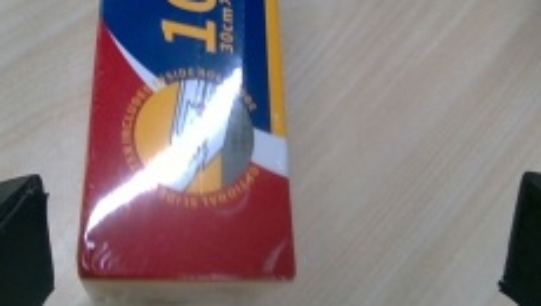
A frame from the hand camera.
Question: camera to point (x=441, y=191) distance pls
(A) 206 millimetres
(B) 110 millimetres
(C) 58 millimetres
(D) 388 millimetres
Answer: A

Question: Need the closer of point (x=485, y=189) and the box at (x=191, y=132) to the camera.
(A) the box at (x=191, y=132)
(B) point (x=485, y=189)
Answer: A

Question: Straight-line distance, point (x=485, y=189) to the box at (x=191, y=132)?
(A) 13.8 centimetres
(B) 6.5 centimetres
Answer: A

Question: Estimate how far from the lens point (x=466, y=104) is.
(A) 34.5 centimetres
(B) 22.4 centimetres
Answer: B

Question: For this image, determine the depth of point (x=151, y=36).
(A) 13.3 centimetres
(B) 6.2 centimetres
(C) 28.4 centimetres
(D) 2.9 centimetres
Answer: A

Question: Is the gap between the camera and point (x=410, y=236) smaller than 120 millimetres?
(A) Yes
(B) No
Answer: B

